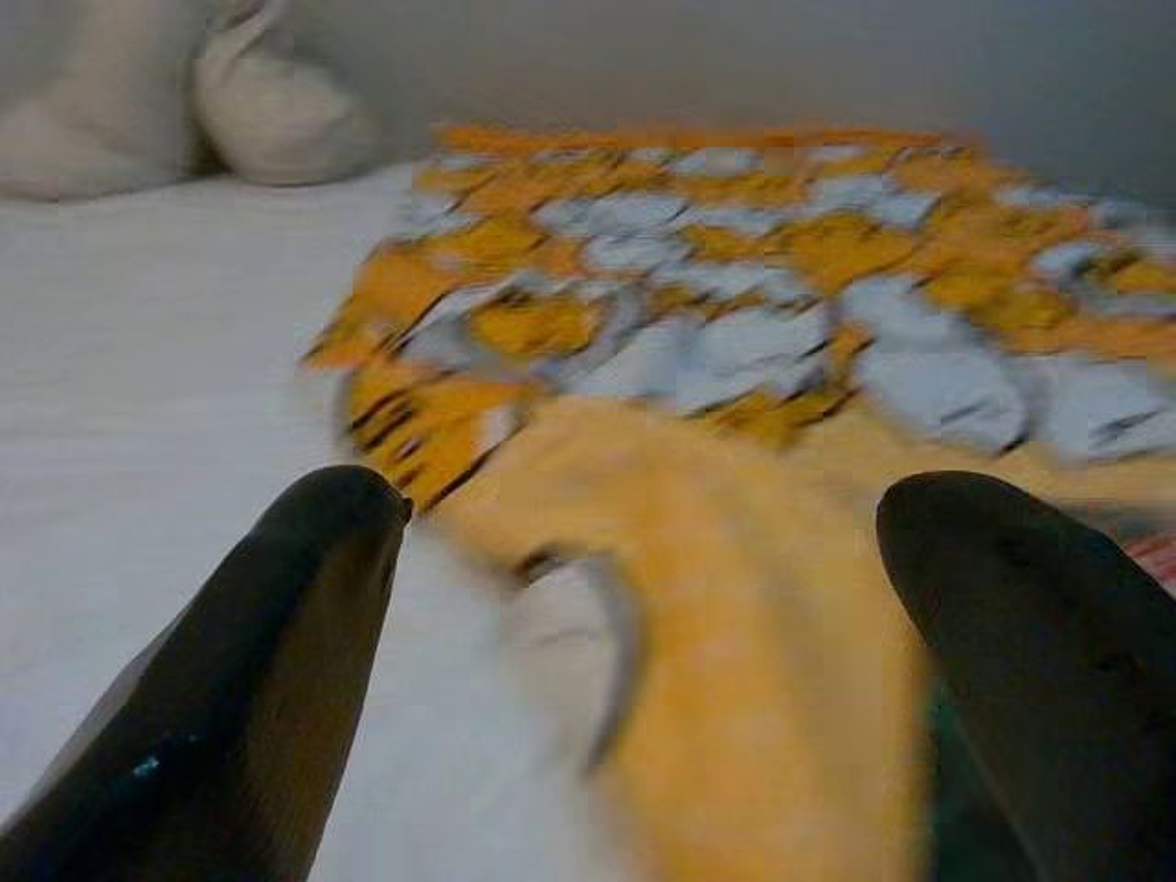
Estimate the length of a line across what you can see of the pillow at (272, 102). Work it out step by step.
True span ≈ 17.5 cm
Opposite edges: (215, 146), (321, 66)
Span in pixels = √((321 − 215)² + (146 − 66)²) = 133 px
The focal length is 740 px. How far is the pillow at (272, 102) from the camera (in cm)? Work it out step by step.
Depth = focal length × true span ÷ span in pixels = 740 × 17.5 ÷ 133 = 97.4 cm
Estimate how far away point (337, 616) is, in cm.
7.8
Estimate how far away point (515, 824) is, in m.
0.235
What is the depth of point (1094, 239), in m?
0.693
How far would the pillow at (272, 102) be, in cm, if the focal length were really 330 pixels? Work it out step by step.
Depth = focal length × true span ÷ span in pixels = 330 × 17.5 ÷ 133 = 43.4 cm
